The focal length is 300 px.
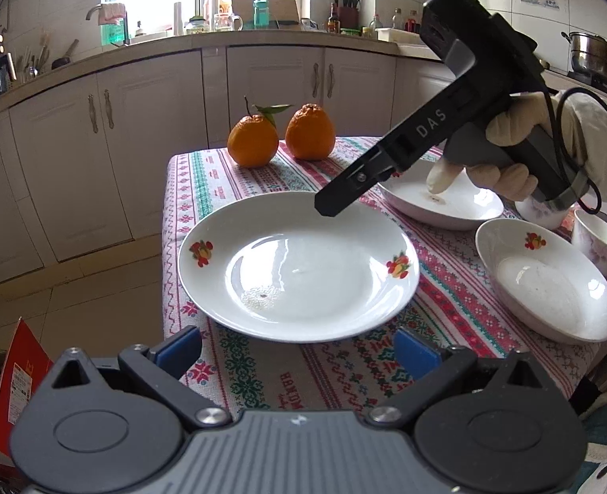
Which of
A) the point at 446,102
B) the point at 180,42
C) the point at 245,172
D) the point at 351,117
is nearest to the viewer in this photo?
the point at 446,102

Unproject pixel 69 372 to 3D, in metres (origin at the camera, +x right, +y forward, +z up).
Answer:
(-0.074, 0.065, -0.039)

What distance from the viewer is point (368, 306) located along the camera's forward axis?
20.1 centimetres

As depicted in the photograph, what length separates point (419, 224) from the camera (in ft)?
1.046

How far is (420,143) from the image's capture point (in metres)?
0.141

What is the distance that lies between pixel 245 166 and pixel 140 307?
0.780m

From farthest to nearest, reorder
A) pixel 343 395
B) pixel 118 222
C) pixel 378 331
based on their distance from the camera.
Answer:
pixel 118 222
pixel 378 331
pixel 343 395

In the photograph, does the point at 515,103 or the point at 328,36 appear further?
the point at 328,36

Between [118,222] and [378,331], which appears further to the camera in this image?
[118,222]

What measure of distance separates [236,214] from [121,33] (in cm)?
138.5

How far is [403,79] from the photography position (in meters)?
1.123

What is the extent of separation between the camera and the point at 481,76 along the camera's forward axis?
0.131 meters

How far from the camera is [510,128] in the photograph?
14.9cm

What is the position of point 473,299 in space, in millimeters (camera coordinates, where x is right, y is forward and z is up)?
(147, 222, -44)

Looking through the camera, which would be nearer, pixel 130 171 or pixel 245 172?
pixel 245 172

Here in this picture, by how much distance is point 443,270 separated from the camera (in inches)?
9.97

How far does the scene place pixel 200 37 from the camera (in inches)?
29.66

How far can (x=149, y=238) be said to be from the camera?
109.3cm

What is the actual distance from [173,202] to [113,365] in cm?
30.2

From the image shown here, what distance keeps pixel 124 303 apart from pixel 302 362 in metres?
1.019

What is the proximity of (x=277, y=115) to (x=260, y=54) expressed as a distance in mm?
256

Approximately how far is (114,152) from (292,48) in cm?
74.8

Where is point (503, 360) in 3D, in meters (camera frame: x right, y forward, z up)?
(0.069, 0.079, -0.038)
